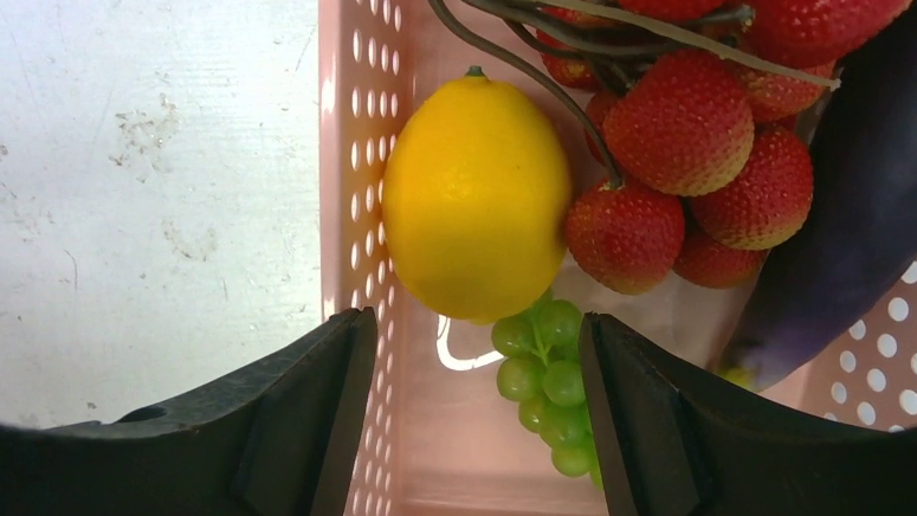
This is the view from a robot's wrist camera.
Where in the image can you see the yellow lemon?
(x=473, y=199)
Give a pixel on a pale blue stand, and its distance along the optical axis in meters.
Not in this picture
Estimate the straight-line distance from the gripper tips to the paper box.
No paper box in view
